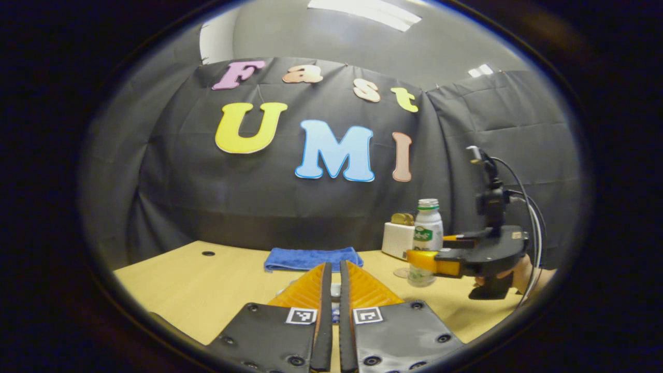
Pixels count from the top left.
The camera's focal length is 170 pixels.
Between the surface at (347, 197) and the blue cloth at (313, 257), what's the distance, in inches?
approximately 13.5 in
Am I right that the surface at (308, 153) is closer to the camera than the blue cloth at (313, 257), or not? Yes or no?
no
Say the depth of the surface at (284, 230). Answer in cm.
approximately 68.1 cm
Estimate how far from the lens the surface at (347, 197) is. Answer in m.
approximately 0.754 m
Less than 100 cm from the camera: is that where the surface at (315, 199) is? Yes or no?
yes
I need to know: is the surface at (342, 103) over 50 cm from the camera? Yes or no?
yes
